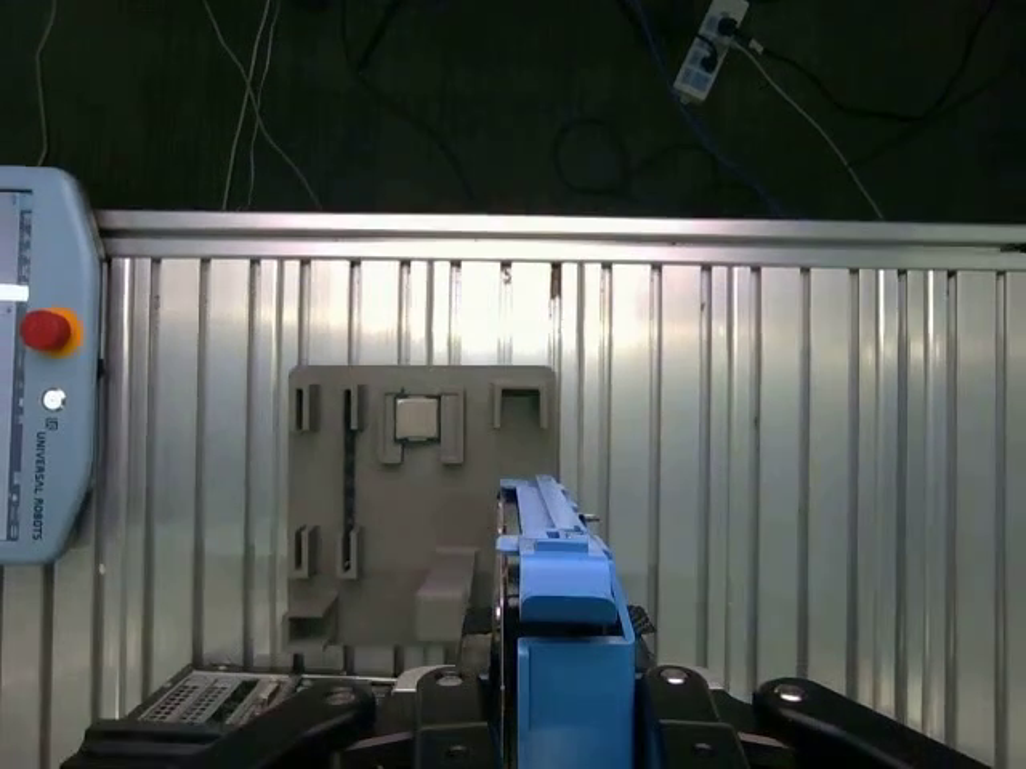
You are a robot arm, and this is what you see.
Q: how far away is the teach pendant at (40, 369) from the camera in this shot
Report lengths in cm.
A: Around 46.8 centimeters.
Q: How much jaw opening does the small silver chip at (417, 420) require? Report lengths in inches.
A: Approximately 1.3 inches.
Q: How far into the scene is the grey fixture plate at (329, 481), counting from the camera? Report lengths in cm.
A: Around 49.3 centimeters.
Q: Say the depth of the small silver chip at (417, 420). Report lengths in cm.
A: I'd say 48.6 centimeters.
